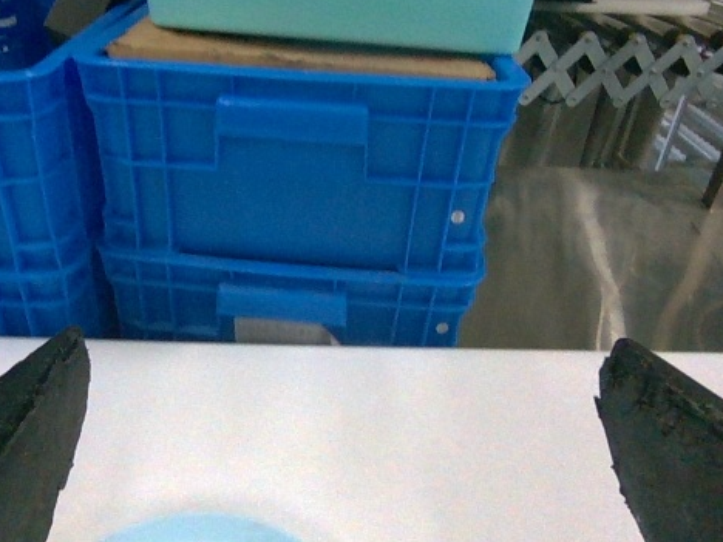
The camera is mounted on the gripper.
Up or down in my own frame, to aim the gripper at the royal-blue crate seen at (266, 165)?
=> Down.
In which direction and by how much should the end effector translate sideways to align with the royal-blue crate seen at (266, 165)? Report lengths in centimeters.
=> Left 3.1 centimeters.
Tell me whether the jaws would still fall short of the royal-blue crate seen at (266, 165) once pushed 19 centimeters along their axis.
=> Yes.
